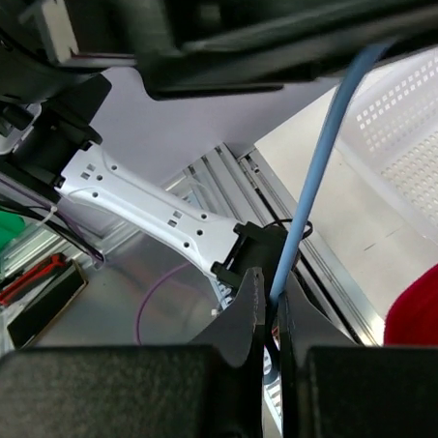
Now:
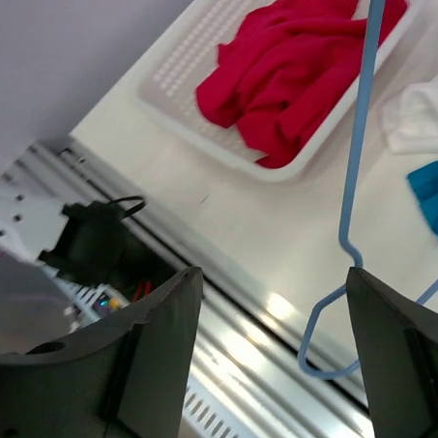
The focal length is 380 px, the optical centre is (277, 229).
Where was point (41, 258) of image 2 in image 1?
[220, 276]
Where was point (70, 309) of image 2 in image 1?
[215, 310]
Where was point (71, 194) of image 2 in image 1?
[241, 199]
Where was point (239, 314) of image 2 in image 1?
hidden
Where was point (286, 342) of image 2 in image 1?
hidden
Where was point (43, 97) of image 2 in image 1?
[241, 106]
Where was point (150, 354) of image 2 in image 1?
on the gripper
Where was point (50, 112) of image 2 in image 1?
[242, 120]
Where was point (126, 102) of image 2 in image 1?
[312, 125]
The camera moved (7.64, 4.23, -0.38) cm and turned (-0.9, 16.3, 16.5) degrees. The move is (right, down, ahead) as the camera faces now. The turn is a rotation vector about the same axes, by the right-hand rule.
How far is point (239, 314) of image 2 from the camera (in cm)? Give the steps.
In image 1: hidden, so can't triangulate
Estimated depth ≈ 45.2 cm
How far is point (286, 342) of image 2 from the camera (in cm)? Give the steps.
In image 1: hidden, so can't triangulate
Estimated depth ≈ 42.9 cm
